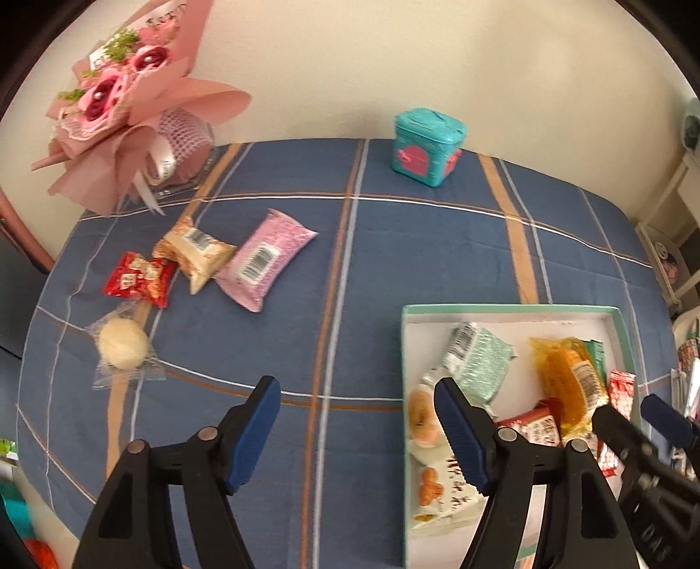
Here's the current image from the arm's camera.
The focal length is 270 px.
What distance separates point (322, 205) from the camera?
Approximately 0.299m.
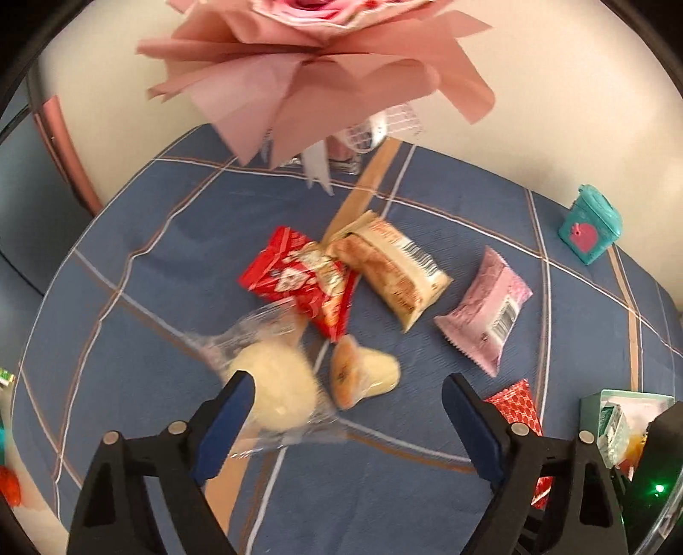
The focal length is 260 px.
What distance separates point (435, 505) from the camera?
Approximately 0.136m.
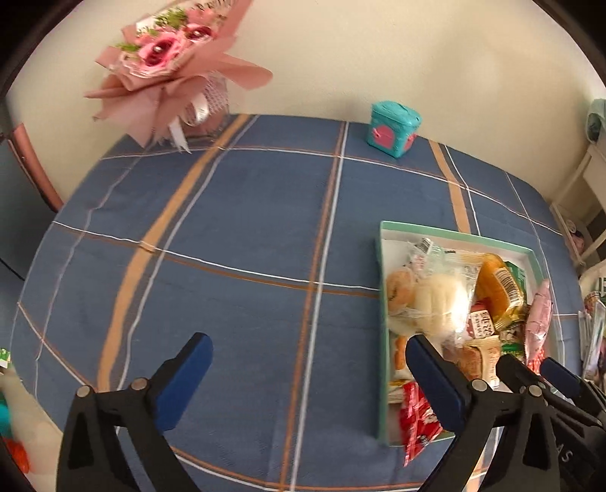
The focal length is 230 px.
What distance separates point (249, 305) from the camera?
Approximately 0.230m.
